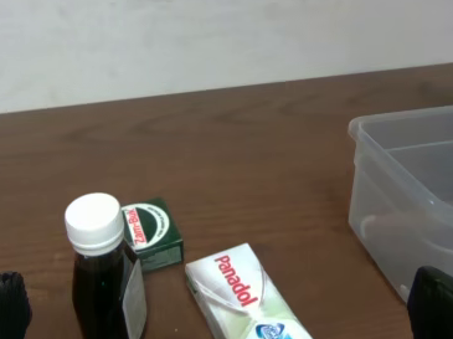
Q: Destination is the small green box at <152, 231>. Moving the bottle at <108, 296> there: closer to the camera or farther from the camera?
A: farther
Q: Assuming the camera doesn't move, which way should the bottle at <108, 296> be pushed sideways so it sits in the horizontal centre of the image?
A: right
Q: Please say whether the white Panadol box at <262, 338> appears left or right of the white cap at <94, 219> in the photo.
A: right
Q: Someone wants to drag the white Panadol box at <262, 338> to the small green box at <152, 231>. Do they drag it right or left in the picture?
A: left
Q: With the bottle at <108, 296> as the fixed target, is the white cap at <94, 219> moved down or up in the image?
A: down
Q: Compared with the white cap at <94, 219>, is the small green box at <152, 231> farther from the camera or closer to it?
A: farther
